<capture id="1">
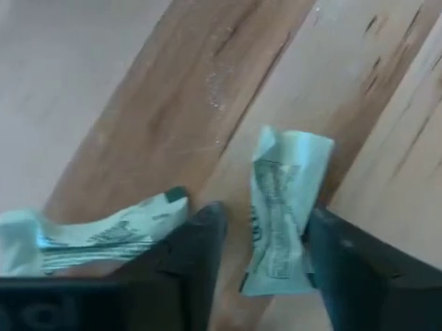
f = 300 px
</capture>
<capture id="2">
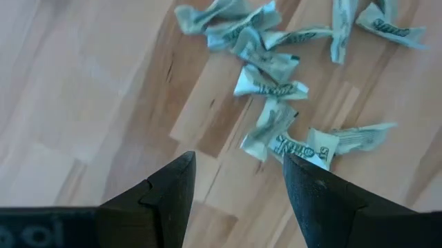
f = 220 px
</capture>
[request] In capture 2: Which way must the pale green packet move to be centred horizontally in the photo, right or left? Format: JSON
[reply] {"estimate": "left"}
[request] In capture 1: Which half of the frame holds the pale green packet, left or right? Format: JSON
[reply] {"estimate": "right"}
